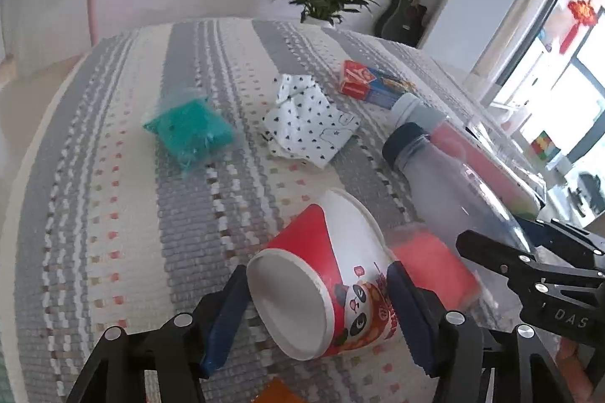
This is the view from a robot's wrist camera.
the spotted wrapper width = 6 cm
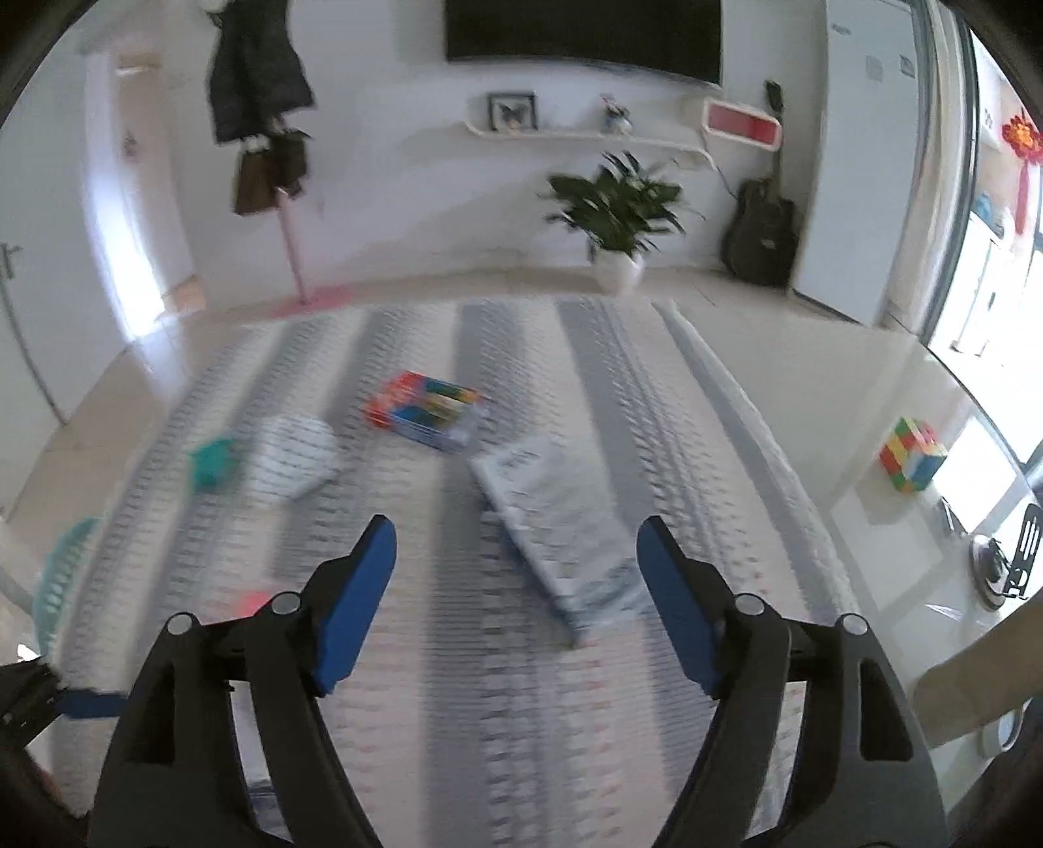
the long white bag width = 6 cm
